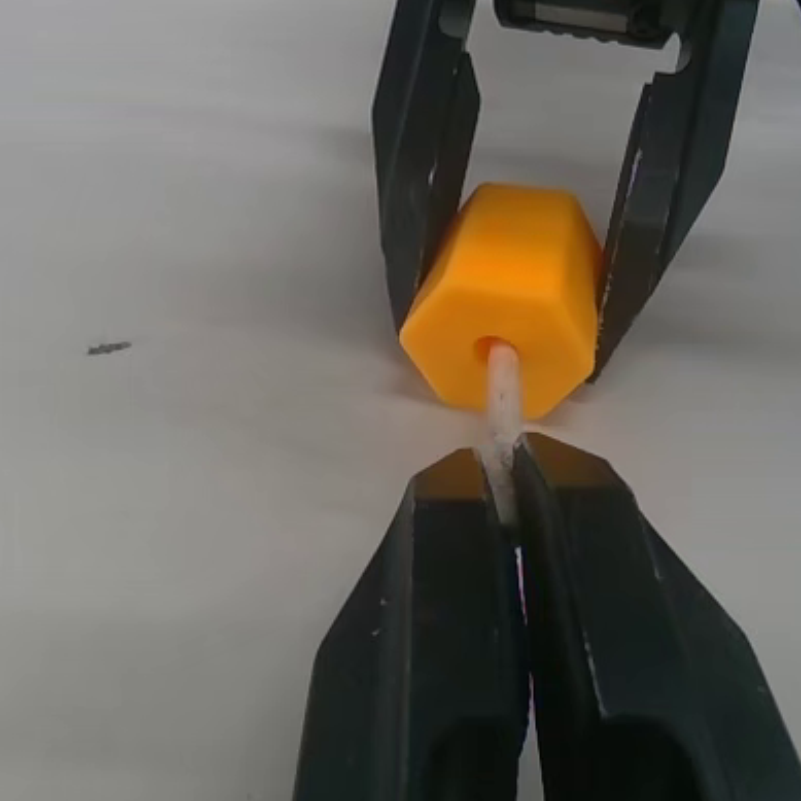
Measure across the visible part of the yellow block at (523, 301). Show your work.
Real size ~ 2.9 cm
Opposite edges: (420, 291), (595, 308)
Apparent size = sqrt((595 - 420)**2 + (308 - 291)**2) = 176 px
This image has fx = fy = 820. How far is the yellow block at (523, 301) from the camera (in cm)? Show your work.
Distance from the camera = focal length * real size / apparent size = 820 * 2.9 / 176 = 13.5 cm
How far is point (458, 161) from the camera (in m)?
0.148
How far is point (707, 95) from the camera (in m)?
0.131
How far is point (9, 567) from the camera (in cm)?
11.9
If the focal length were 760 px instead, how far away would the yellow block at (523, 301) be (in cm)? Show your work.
Distance from the camera = focal length * real size / apparent size = 760 * 2.9 / 176 = 12.5 cm
